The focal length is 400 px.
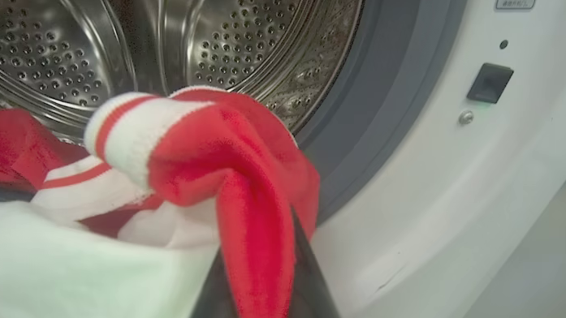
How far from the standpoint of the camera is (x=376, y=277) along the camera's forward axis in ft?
0.988

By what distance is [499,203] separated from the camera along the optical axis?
11.12 inches

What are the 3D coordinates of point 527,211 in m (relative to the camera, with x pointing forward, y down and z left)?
(0.280, 0.037, -0.170)

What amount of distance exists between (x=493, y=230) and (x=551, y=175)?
0.173ft

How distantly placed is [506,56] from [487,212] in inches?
4.55

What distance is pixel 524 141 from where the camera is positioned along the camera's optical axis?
25.9 centimetres

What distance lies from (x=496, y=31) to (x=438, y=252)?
0.159 metres

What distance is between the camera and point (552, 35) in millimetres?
222

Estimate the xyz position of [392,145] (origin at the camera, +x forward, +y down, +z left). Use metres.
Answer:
(0.242, -0.008, -0.066)

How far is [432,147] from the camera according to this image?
24.7 centimetres

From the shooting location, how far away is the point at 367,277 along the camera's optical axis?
30.0 centimetres

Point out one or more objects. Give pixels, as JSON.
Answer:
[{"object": "grey rubber gasket", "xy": [413, 27]}, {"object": "steel drum", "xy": [11, 11]}]

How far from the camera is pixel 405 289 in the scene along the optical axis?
0.992 feet

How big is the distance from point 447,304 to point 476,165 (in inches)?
5.16

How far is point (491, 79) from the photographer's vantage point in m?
0.226
